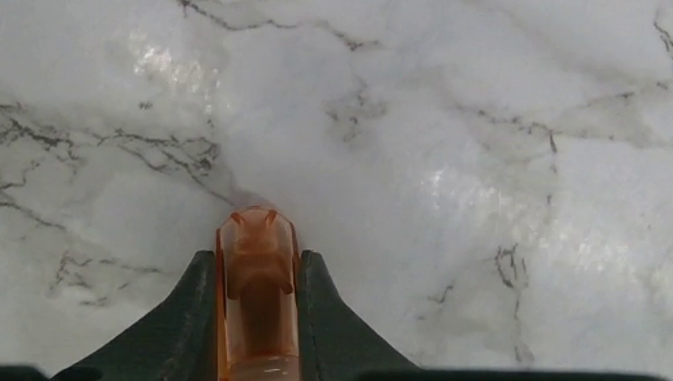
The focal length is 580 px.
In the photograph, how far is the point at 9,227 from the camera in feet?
0.486

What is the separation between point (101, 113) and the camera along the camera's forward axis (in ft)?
0.476

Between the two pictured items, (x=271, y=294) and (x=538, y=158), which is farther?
(x=538, y=158)

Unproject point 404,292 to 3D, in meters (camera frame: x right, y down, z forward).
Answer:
(0.019, 0.029, 0.163)

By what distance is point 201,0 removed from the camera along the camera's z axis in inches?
5.60

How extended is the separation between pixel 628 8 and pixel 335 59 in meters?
0.077

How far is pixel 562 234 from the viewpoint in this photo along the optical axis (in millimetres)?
164

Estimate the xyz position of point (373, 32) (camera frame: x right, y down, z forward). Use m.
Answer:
(0.009, -0.040, 0.148)

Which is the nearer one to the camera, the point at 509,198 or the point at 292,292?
the point at 292,292

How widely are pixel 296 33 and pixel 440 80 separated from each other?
1.54 inches

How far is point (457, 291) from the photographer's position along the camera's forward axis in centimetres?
16.5

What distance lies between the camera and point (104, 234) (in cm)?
15.1

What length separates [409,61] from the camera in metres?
0.151

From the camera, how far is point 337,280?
160mm

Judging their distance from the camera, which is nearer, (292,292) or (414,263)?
(292,292)

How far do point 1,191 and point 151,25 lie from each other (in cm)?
6.0

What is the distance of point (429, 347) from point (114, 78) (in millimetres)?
114

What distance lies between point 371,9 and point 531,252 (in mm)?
80

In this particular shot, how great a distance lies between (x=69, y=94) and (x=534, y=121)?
12.2cm

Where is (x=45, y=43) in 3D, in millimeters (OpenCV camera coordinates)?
(-74, -37, 140)

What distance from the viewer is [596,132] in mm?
160
